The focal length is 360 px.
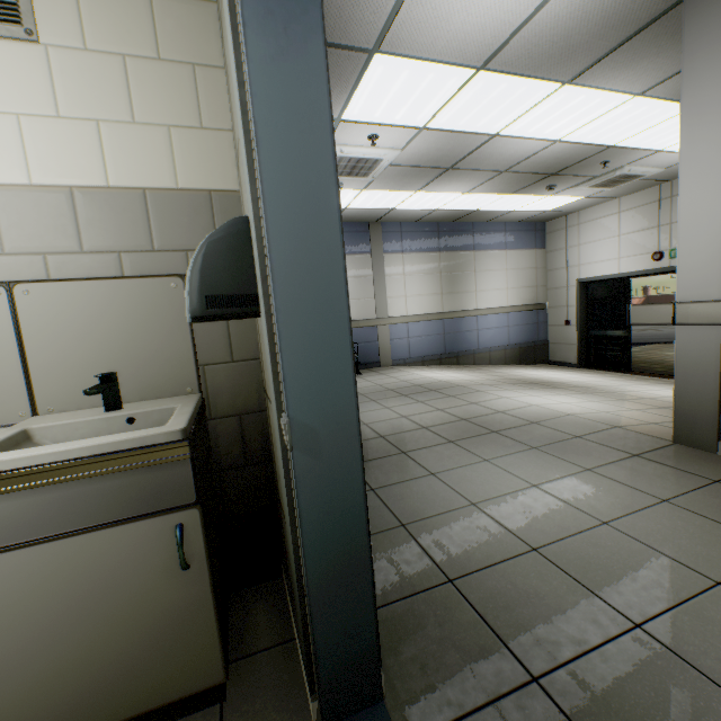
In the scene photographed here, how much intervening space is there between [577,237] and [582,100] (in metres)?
5.97

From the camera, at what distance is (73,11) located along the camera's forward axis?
4.43 ft

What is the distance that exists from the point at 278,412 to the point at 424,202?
6879mm

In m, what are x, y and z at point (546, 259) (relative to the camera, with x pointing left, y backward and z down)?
(-5.11, -9.88, -2.76)

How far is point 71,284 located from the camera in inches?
55.6

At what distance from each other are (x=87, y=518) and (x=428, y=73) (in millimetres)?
3890

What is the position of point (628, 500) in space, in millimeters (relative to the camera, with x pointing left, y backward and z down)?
(-1632, -2199, 856)

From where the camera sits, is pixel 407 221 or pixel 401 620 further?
pixel 407 221

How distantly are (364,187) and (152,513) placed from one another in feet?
19.2

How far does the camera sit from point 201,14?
1.49 meters

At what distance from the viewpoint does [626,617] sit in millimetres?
1412

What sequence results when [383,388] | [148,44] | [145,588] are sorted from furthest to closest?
[383,388] > [148,44] > [145,588]

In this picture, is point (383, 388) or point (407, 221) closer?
point (383, 388)

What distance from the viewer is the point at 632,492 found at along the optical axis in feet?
7.48

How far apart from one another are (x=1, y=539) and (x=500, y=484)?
252 cm

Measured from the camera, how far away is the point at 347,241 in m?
8.00

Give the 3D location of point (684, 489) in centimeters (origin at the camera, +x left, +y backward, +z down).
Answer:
(-204, -227, 81)

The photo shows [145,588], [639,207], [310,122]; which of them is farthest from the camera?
[639,207]

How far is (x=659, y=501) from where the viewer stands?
2.16 m

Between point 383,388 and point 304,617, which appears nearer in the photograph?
point 304,617

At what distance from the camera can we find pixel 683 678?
118 centimetres

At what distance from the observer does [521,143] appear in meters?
4.71

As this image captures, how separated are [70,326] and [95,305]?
12 cm
